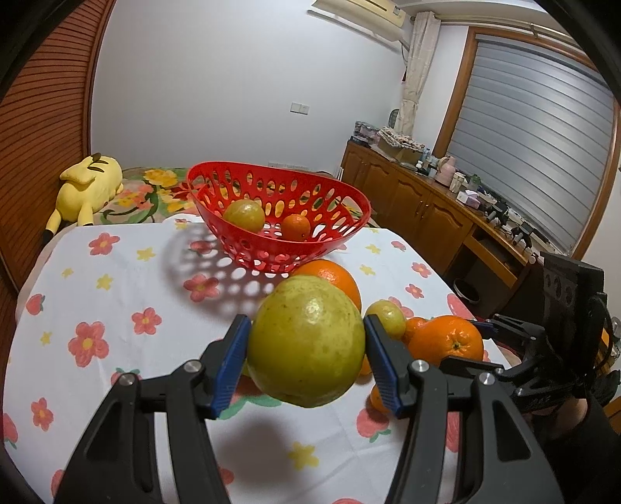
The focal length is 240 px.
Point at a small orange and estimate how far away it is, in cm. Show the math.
Position in the image: (296, 227)
Edges: (280, 227), (311, 227)
Size in the image = 311 - 280 = 31 px
True size: about 4.7 cm
Distance from the camera = focal length * true size / size in the image = 240 * 4.7 / 31 = 36.4 cm
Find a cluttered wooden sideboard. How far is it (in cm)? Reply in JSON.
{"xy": [427, 206], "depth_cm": 146.2}
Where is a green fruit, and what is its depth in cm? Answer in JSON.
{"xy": [245, 215], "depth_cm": 31.9}
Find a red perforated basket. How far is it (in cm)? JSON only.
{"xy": [272, 258], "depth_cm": 24.7}
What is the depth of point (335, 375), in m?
0.088
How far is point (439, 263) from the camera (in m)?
1.407
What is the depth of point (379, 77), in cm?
181.7
